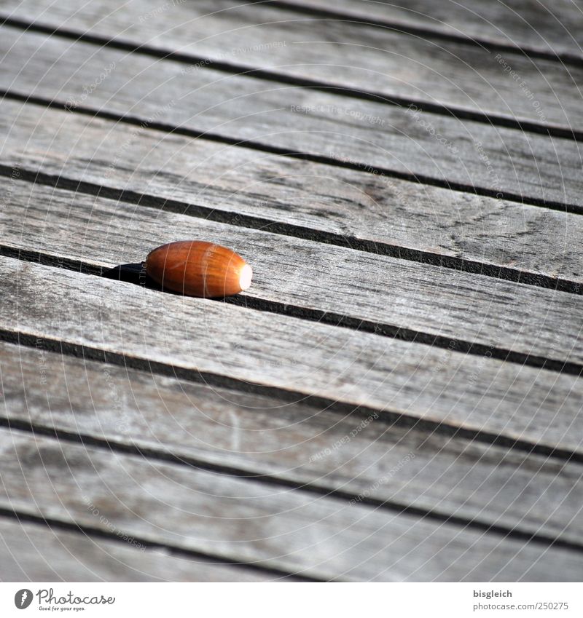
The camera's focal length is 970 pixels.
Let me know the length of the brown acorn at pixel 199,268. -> 27mm.
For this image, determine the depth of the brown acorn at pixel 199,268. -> 244mm.
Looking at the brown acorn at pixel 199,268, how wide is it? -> 14mm.
